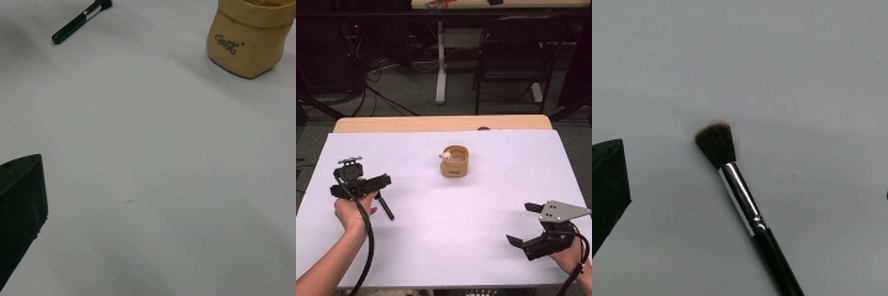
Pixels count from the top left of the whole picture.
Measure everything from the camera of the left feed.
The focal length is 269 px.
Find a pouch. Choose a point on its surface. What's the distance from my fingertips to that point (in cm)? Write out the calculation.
Where the fingertips would meet: pixel (173, 168), depth ≈ 11.2 cm
Pouch: pixel (249, 37), depth ≈ 26.2 cm
Forward = object depth − fingertip depth = 26.2 − 11.2 = 15.0 cm
Right of the fingertips ≈ 8.7 cm
Down from the fingertips ≈ -11.8 cm
Total distance = √(forward² + right² + down²) = √(15.0² + 8.7² + (-11.8)²) = 21.0 cm
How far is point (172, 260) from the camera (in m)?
0.16
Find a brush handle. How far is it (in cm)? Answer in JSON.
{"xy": [79, 21], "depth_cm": 37.9}
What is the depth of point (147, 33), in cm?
37.1
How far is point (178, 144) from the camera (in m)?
0.23
